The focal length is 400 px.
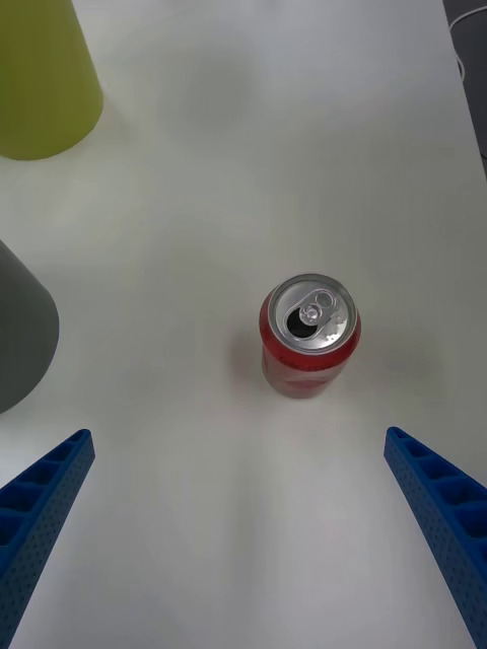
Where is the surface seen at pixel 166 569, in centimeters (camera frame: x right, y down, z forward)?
(-5.9, 19.1, 31.1)

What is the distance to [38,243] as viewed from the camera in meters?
0.427

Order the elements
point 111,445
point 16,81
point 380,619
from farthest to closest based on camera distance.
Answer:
point 16,81, point 111,445, point 380,619

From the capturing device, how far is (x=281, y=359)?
24.9 cm

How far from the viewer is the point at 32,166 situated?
1.533 feet

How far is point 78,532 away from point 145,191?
1.127 ft

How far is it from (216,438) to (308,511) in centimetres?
9.5

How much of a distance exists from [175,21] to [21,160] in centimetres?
29.0

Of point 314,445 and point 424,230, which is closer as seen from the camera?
point 314,445

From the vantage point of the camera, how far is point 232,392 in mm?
357

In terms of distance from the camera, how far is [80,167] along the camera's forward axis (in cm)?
46.2

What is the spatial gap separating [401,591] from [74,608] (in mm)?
250

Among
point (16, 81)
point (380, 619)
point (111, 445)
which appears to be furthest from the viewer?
point (16, 81)

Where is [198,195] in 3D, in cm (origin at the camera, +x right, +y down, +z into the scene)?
(-4.8, -14.4, 43.7)

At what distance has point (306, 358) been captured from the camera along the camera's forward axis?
241 mm

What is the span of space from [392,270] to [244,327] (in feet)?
0.514

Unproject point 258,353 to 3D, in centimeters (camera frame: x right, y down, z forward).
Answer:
(1.5, 2.5, 36.9)

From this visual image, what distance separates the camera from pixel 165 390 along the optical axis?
362 mm

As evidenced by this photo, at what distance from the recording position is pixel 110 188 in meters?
0.449

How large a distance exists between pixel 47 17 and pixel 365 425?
0.469m

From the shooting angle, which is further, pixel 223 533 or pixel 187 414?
pixel 187 414

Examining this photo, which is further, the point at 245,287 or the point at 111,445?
the point at 245,287

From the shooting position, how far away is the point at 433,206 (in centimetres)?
41.4
